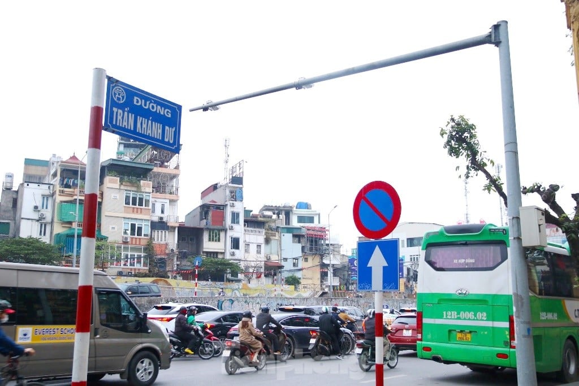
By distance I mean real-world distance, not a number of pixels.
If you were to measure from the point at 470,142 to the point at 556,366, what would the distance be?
5.06 metres

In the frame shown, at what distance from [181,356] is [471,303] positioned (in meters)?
9.27

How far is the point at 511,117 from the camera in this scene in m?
7.89

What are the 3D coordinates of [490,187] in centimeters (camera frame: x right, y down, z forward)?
(412, -12, 1105)

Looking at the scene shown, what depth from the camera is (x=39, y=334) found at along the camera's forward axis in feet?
29.5

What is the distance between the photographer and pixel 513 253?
7.81 meters

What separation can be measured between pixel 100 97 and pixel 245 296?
111 feet

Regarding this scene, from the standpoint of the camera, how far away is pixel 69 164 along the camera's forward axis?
50000mm

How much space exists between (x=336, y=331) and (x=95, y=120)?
12.9 m

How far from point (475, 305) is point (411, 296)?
51.5 m

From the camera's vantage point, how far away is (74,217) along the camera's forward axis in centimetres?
4903

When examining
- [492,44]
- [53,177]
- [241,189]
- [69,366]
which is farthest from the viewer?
[241,189]

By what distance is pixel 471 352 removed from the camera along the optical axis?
36.0 feet

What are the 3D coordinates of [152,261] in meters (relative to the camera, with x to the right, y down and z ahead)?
(-13.49, 6.73, 53.12)

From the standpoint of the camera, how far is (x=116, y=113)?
4445 millimetres

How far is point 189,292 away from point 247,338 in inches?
1111

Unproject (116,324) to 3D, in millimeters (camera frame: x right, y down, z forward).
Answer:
(-3263, 2480, 10164)

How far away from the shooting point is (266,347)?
14.8 m

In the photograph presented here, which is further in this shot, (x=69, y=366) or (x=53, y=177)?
(x=53, y=177)

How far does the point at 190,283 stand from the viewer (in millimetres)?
49344

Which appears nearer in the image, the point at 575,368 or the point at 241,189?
the point at 575,368

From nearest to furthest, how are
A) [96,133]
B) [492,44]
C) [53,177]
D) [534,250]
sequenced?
1. [96,133]
2. [492,44]
3. [534,250]
4. [53,177]

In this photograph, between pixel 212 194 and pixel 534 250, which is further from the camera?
pixel 212 194
